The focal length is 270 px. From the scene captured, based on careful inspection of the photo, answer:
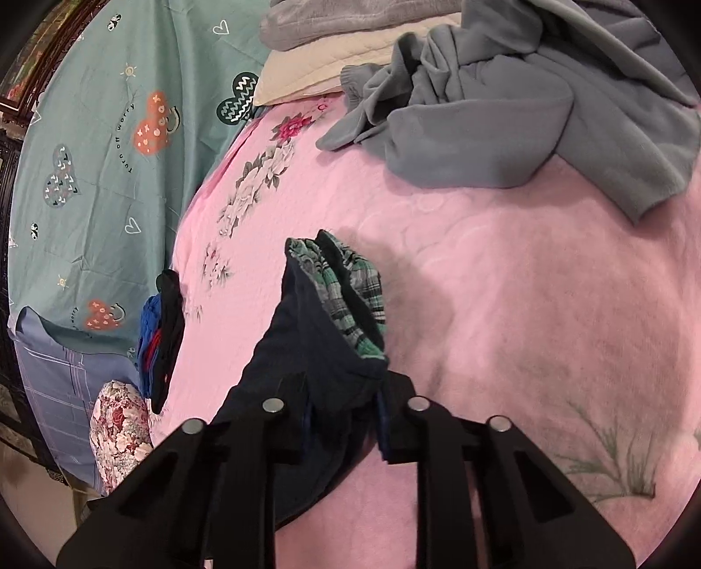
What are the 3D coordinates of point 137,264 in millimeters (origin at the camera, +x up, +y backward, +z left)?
(57, -579, 584)

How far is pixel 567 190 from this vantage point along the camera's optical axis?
8.2 cm

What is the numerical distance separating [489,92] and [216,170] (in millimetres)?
603

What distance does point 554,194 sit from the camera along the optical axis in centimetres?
8.8

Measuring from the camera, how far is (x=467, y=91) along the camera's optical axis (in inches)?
4.22

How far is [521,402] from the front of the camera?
69 mm

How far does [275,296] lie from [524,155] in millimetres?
215

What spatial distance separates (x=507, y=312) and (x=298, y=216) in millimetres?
216

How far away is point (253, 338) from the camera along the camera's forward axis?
0.241m

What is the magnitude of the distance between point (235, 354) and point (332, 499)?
19.7cm

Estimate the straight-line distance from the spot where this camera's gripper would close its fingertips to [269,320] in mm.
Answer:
121

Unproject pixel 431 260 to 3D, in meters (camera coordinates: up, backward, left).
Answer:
(0.012, -0.128, -0.041)

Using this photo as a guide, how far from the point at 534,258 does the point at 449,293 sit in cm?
4.1

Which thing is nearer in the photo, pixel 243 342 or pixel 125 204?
pixel 243 342

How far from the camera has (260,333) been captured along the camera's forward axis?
0.766 feet

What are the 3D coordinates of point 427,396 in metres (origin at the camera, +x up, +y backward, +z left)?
(-0.045, -0.099, -0.033)

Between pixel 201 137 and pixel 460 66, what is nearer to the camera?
pixel 460 66

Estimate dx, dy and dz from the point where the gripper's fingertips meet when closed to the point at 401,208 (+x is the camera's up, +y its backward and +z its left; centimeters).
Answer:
(8.3, -2.8, -3.2)

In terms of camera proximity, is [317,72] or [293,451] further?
[317,72]

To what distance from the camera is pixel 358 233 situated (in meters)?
0.179

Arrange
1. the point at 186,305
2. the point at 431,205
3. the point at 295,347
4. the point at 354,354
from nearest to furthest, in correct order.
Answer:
the point at 354,354
the point at 431,205
the point at 295,347
the point at 186,305

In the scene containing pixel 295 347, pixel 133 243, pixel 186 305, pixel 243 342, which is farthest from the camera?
pixel 133 243

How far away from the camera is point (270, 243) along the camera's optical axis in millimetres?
283

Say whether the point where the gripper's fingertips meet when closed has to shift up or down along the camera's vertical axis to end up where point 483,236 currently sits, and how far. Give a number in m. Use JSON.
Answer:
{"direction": "up", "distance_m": 0.059}

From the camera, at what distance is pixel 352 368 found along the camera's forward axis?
0.089m

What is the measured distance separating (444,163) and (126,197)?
72.0 cm

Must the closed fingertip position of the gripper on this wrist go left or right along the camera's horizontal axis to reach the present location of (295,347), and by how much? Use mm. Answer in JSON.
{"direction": "left", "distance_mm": 33}
